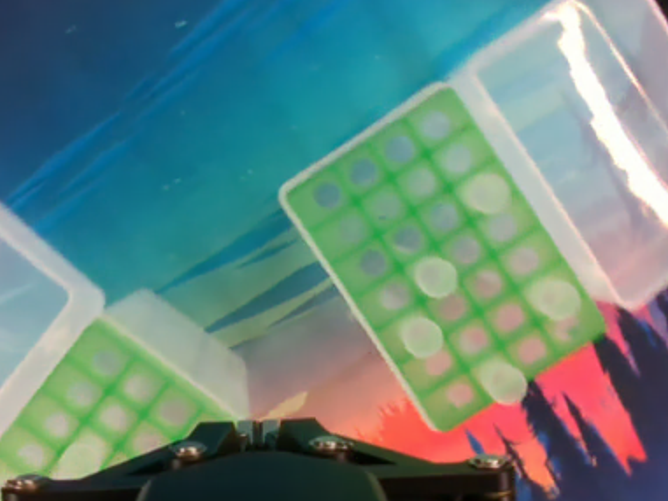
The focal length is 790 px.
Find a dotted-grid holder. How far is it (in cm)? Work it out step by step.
Position in the image: (412, 216)
Endpoints: (359, 135), (527, 385)
Size in the image = sqrt((527 - 359)^2 + (385 - 135)^2) = 301 px
Actual size ≈ 12.3 cm
Distance from the camera = focal length * actual size / size in the image = 790 * 12.3 / 301 = 32.3 cm
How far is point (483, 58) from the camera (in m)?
0.457
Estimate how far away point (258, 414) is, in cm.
47.0
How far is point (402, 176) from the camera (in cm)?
33.0
